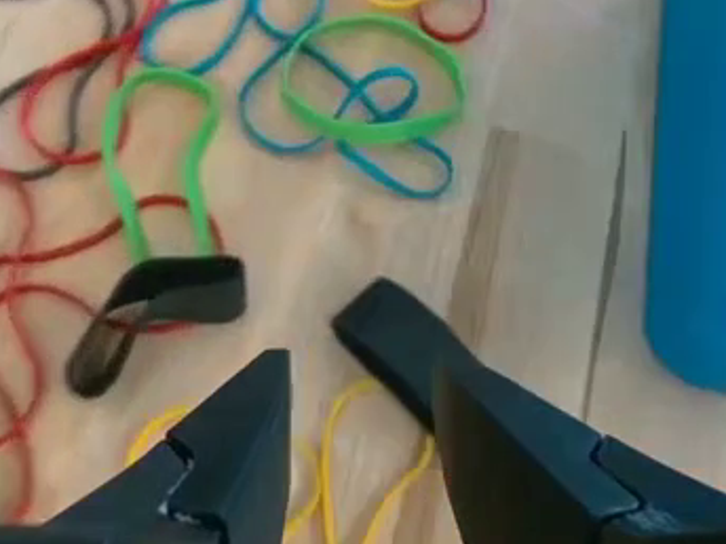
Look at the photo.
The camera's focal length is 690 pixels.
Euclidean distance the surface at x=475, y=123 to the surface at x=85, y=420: 152mm
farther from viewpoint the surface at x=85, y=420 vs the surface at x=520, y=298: the surface at x=520, y=298
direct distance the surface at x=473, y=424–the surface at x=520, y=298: 125mm
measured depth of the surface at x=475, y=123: 230mm
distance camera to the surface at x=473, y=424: 90mm
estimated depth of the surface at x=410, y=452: 189mm
